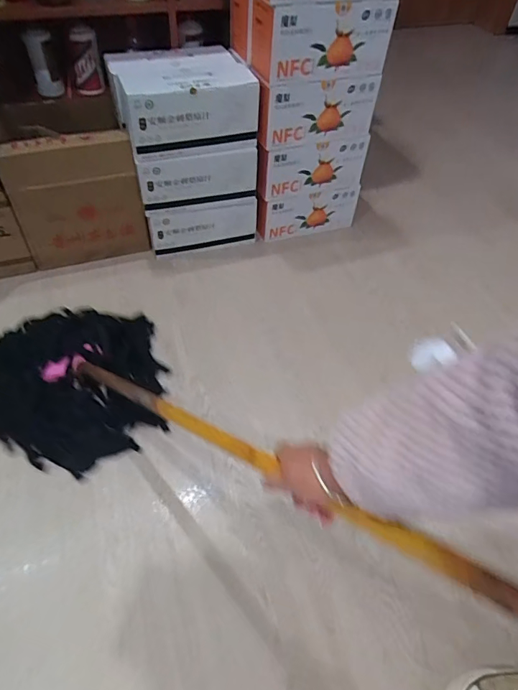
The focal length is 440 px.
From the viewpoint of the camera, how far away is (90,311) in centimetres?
109.8

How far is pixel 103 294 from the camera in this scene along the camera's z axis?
1179 millimetres

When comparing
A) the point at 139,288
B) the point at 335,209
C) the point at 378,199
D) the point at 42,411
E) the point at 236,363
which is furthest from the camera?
the point at 378,199

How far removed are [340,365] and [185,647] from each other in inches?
24.45

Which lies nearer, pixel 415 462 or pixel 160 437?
pixel 415 462

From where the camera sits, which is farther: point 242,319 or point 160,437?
point 242,319

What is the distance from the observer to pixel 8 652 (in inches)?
27.77

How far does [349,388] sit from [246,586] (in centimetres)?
45.1

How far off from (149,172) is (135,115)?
14.0cm

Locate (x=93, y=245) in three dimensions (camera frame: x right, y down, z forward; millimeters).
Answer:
(-467, -281, 1251)

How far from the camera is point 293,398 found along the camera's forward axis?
39.25 inches

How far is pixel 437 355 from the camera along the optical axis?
1.157ft

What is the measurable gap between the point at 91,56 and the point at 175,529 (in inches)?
46.69

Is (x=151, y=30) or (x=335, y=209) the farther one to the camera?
(x=335, y=209)

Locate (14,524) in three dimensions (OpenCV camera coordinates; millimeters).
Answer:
(-450, 331, 816)

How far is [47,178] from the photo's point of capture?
3.522 feet

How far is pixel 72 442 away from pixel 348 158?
1.052 metres

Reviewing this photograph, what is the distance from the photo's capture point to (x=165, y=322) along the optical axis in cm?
114.0

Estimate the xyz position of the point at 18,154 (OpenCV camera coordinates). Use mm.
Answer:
(-546, -432, 1011)

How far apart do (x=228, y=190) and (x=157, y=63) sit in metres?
0.331

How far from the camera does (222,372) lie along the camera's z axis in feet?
3.427

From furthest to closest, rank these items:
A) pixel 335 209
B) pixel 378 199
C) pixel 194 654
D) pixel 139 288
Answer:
pixel 378 199 → pixel 335 209 → pixel 139 288 → pixel 194 654

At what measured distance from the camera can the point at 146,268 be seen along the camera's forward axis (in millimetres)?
1283
